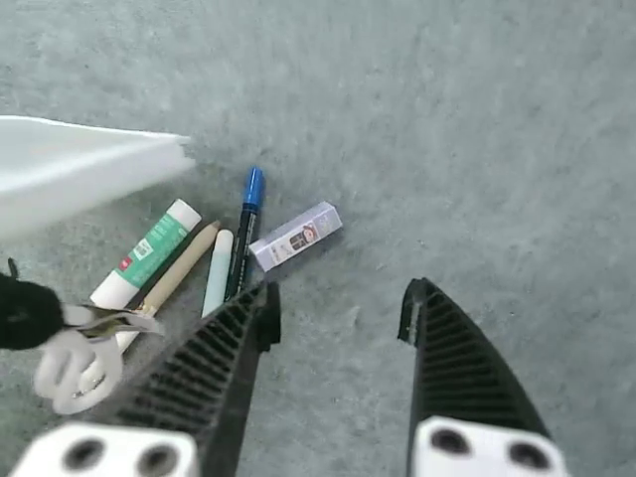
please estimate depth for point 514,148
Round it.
32 cm
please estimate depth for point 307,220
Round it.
29 cm
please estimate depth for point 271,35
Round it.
33 cm
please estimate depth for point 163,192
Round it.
30 cm
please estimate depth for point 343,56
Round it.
33 cm
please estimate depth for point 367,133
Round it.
32 cm
